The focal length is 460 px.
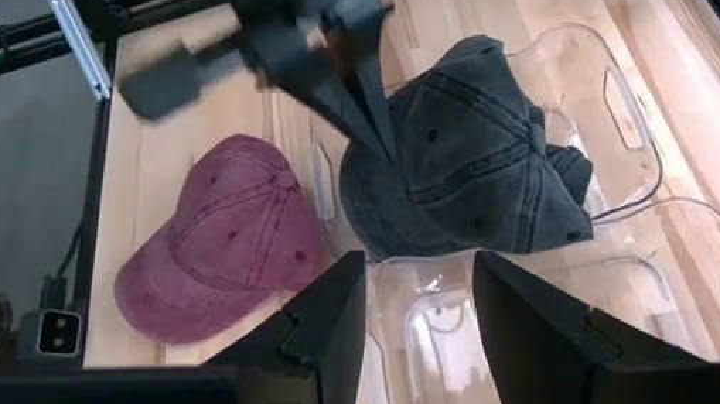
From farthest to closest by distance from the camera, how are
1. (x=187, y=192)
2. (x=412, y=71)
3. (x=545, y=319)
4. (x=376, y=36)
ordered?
(x=412, y=71), (x=187, y=192), (x=376, y=36), (x=545, y=319)

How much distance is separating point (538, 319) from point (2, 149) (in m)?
2.666

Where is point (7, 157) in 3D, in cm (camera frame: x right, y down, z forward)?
(-157.6, -20.2, 210.3)

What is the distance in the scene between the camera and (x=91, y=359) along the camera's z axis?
497mm

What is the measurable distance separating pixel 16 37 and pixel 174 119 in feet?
1.201

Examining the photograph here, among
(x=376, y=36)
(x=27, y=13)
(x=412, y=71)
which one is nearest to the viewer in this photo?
(x=376, y=36)

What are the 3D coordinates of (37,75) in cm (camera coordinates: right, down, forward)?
(-157.9, -62.3, 228.4)

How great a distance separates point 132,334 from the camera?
49.6cm

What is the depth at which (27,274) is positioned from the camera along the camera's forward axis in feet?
5.921

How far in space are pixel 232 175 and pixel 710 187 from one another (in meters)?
0.443

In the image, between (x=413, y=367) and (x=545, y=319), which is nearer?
(x=545, y=319)

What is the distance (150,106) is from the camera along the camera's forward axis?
0.192m

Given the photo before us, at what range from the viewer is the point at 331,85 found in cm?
22.0

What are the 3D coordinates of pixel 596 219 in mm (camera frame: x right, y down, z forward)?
(221, 16, 414)

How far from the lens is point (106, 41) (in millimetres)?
696

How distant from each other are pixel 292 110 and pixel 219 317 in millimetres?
252

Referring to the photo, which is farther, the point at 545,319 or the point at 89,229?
the point at 89,229

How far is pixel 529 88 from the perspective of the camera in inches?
19.08

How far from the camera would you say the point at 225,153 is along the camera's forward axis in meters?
0.463

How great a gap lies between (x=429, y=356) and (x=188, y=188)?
28.0 cm

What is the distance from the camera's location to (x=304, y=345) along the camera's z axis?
0.206 ft

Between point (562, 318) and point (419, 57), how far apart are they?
51.0 cm
